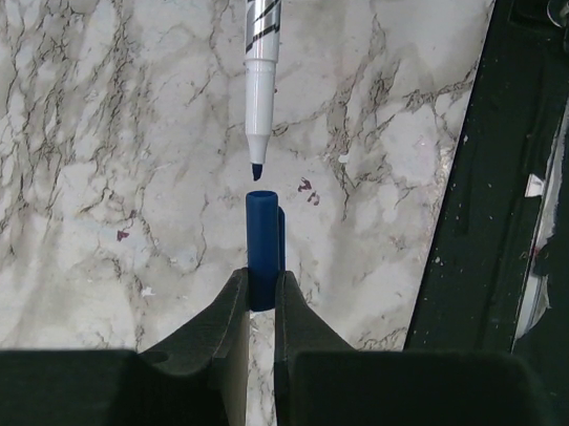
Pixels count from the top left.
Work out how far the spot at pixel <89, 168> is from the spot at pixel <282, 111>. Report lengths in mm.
151 mm
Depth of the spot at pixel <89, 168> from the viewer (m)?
0.309 m
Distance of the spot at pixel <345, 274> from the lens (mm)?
274 mm
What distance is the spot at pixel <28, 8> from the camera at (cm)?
34.5 cm
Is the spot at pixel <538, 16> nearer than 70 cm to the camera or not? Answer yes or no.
yes
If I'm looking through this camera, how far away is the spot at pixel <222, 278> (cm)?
28.2 cm
